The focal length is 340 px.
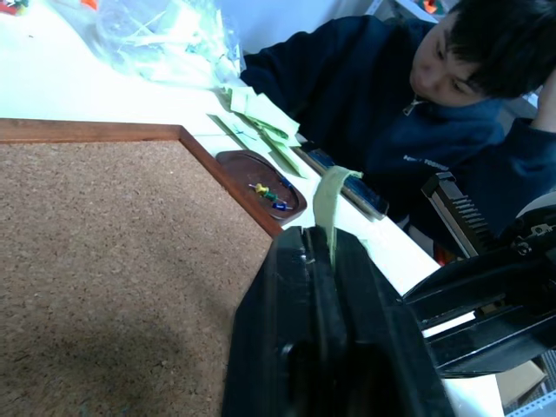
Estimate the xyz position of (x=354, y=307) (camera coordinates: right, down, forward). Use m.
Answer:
(0.014, 0.018, 0.061)

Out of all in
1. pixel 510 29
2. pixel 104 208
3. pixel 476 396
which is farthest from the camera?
pixel 510 29

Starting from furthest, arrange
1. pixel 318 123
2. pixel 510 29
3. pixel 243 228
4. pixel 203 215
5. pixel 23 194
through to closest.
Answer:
pixel 318 123 → pixel 510 29 → pixel 243 228 → pixel 203 215 → pixel 23 194

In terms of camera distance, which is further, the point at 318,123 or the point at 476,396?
the point at 318,123

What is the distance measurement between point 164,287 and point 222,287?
0.122ft

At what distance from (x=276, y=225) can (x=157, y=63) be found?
0.225 m

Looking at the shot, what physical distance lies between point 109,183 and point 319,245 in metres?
0.175

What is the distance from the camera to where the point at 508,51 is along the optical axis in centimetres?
43.3

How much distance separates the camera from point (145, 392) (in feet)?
0.438

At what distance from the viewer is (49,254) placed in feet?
0.495

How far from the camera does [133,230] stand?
0.192m

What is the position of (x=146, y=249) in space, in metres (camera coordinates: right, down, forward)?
(-0.072, 0.022, 0.187)

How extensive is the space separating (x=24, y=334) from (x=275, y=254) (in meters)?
0.110

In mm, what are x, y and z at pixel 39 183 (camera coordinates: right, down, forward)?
(-124, -14, 176)

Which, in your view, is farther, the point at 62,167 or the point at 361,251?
the point at 62,167

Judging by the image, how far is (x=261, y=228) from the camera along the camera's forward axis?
0.921 ft

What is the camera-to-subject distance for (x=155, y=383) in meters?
0.138

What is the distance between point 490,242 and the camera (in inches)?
6.09

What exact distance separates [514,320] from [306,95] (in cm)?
68.3

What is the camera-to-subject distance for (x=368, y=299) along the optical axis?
0.063 m

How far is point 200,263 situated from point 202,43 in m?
0.305

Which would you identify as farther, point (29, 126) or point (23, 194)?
point (29, 126)

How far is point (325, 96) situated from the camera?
0.692m
